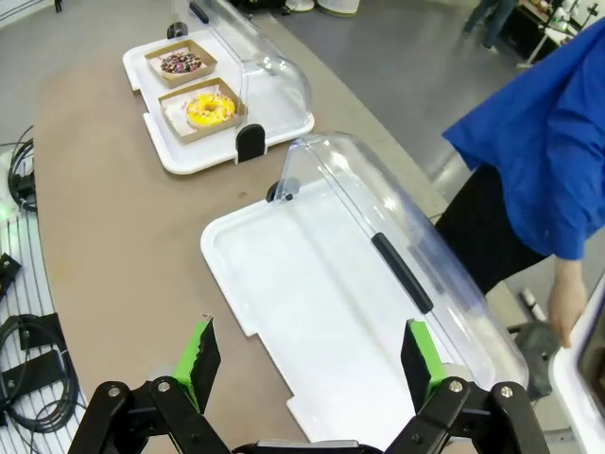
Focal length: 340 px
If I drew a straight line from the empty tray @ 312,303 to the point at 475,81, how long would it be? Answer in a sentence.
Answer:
As the crow flies, the empty tray @ 312,303 to the point at 475,81 is 303.7 cm.
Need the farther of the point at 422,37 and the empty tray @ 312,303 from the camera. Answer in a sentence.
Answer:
Of the point at 422,37 and the empty tray @ 312,303, the one with the larger depth is the point at 422,37.
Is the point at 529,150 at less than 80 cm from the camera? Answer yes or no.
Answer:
Yes.
